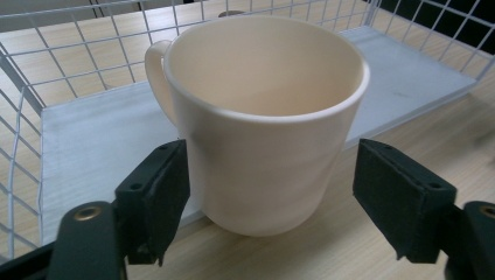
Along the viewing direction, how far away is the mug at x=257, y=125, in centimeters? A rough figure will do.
The mug at x=257, y=125 sits about 7 cm away.
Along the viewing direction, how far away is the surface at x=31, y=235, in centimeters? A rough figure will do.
The surface at x=31, y=235 sits about 15 cm away.
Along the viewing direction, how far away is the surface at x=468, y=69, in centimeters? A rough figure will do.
The surface at x=468, y=69 sits about 31 cm away.
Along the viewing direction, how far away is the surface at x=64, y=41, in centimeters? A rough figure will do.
The surface at x=64, y=41 sits about 33 cm away.
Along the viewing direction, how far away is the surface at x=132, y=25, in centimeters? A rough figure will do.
The surface at x=132, y=25 sits about 37 cm away.
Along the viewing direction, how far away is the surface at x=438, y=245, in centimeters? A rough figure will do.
The surface at x=438, y=245 sits about 7 cm away.
